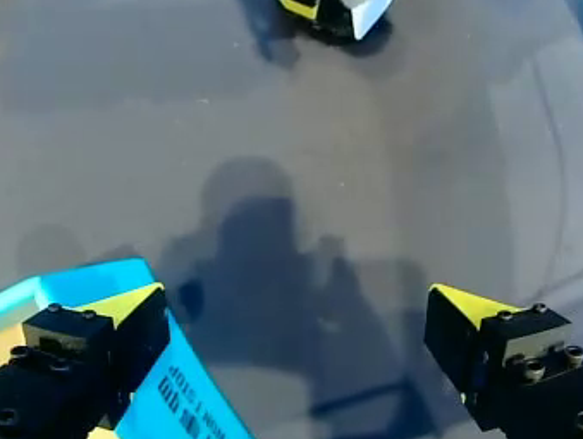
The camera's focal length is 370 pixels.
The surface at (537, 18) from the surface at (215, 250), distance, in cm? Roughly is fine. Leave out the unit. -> 43
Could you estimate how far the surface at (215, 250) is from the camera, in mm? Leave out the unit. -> 280
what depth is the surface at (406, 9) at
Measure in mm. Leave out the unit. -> 295
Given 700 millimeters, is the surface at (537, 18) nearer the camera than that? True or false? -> true
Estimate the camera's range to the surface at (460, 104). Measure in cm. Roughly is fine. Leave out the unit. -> 30
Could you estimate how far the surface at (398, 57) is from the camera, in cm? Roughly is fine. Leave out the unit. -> 29
